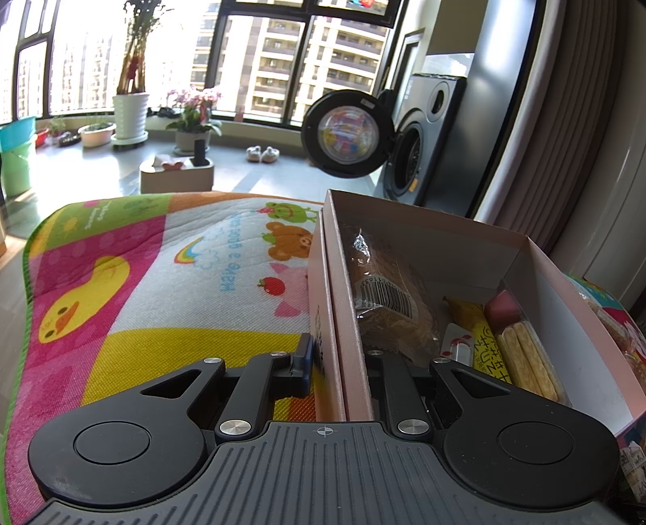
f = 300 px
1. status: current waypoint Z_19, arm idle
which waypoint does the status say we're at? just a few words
waypoint Z_19
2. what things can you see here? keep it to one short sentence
there's an open box of packaged items, a colourful mat, a washing machine, potted plants, a pair of white shoes and big windows.
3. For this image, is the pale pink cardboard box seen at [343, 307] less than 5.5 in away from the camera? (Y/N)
Y
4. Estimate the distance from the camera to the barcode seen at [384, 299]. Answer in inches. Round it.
about 6 in
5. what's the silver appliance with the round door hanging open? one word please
washer
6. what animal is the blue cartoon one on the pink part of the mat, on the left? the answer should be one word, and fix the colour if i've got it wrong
yellow
